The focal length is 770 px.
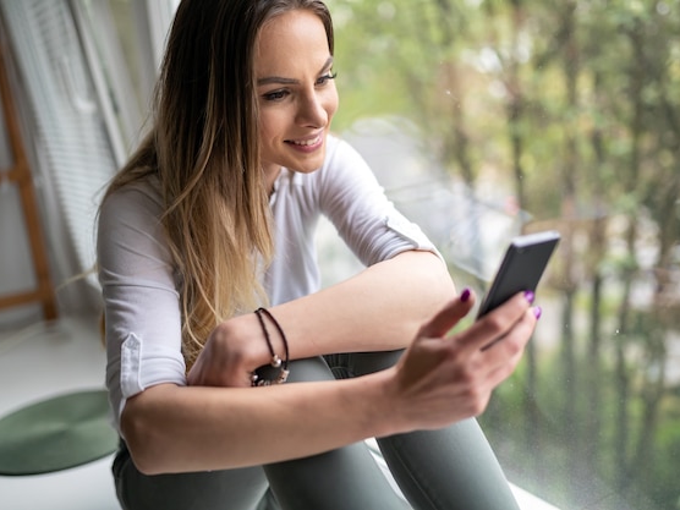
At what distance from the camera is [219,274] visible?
42.2 inches

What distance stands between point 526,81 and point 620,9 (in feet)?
0.73

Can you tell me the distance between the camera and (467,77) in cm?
141

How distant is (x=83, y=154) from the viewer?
2.32 meters

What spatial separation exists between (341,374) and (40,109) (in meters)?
1.78

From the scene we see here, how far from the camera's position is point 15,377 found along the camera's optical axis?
2.24 meters

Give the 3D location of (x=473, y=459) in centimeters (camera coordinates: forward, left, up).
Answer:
(94, -16, -25)

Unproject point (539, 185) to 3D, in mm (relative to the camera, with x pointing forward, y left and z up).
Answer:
(1259, -326, 114)

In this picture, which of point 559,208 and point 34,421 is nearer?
point 559,208

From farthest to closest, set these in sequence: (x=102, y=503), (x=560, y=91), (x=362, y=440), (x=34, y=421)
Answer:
(x=34, y=421), (x=102, y=503), (x=560, y=91), (x=362, y=440)

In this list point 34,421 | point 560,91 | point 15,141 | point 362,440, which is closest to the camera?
point 362,440

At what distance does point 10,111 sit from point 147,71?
0.88m

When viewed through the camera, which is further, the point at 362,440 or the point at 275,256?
the point at 275,256

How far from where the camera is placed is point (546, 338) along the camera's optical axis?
1.27m

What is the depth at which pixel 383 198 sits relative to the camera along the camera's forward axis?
3.88ft

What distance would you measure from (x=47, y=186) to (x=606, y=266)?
6.81 feet

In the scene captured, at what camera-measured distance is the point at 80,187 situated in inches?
94.8

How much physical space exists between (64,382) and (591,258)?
1564mm

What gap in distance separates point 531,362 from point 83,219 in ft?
5.39

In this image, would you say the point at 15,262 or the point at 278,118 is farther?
the point at 15,262

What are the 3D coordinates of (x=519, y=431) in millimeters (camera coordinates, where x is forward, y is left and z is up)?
(1306, -303, -298)

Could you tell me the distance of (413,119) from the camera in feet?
5.22

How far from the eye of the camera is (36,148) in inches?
105
